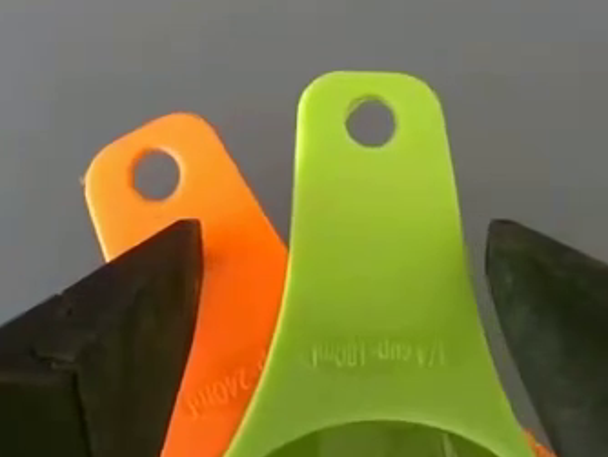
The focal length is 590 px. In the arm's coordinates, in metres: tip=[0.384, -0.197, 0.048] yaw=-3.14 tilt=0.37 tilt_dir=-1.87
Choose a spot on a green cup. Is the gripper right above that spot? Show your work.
Green cup: at (364, 246)
Spot straight below the gripper: (347, 244)
Gap right in the image: about 0.003 m
Gap up in the image: about 0.000 m
Image right, in the arm's axes = (cos(yaw), sin(yaw)) = (cos(-3.14), sin(-3.14)) = (-1.000, -0.002)
Image up, in the arm's axes = (-sin(yaw), cos(yaw)) = (0.002, -1.000)
Move = gap right * image right + gap up * image up = 0.003 * (-1.000, -0.002) + 0.000 * (0.002, -1.000) = (-0.003, 0.000) m
New position = tip + move = (0.384, -0.197) + (-0.003, 0.000) = (0.381, -0.197) m
Length of the move = sqrt((-0.003)^2 + 0.000^2) = 0.003 m
Lined up (within 0.02 m)? 0.003 < 0.02, so yes
